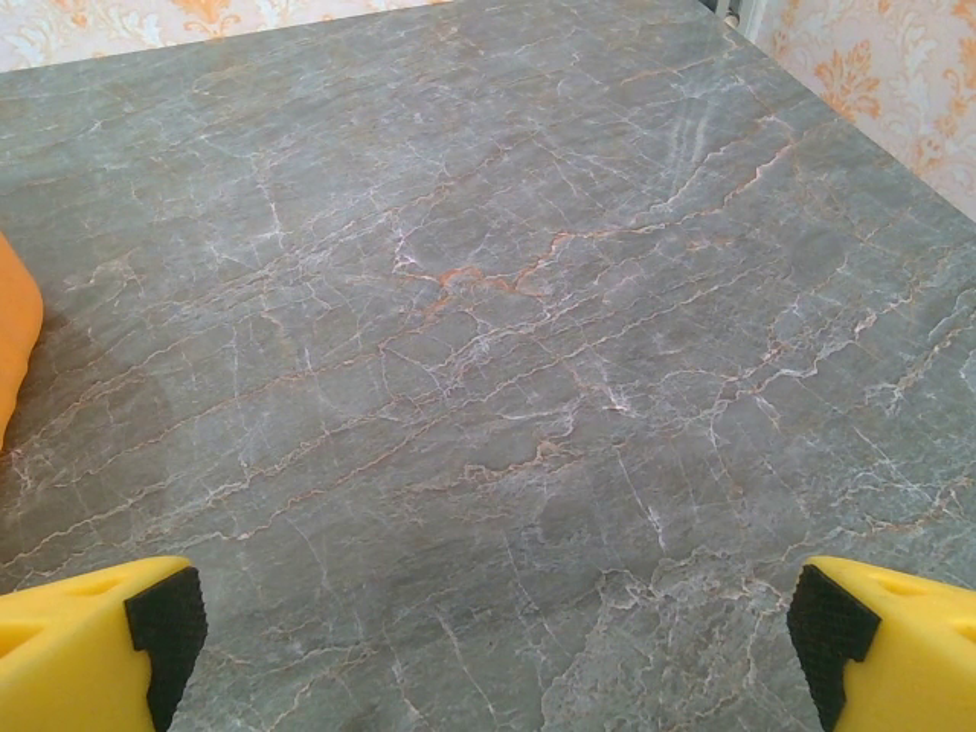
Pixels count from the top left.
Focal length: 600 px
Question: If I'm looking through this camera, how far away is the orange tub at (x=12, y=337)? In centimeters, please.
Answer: 20.0

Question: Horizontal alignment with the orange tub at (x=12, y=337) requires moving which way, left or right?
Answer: left

